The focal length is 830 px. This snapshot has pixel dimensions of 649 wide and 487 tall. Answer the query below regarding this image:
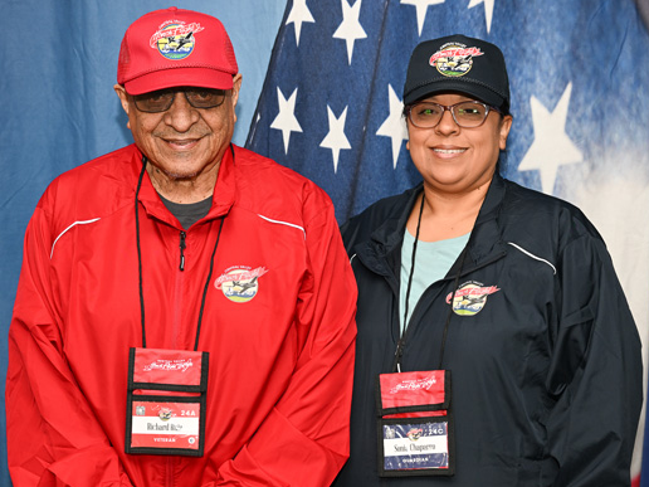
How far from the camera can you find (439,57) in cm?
176

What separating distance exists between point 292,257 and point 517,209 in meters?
0.50

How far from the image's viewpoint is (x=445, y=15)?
2.21m

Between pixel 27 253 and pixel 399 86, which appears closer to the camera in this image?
pixel 27 253

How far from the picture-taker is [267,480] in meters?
1.50

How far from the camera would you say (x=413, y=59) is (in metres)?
1.82

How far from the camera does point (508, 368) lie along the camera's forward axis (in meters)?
1.65

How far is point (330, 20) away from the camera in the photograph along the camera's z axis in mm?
2274

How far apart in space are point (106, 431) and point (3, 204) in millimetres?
968

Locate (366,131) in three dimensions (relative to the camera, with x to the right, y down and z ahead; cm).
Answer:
(11, -31, 229)

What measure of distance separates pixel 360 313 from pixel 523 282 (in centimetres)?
34

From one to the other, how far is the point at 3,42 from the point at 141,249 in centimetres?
103

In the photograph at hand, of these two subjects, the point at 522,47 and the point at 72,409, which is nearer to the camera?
the point at 72,409

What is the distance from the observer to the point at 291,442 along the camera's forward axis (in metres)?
1.54

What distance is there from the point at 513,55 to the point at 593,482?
1.11 meters

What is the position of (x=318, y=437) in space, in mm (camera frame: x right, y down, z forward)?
(-12, 368, 1588)

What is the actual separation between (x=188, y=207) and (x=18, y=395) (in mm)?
504

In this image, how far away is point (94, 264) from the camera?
5.12 feet

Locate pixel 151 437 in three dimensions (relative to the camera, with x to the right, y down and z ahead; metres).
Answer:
(-0.32, 0.36, 1.51)

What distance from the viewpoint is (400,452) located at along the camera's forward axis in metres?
1.67
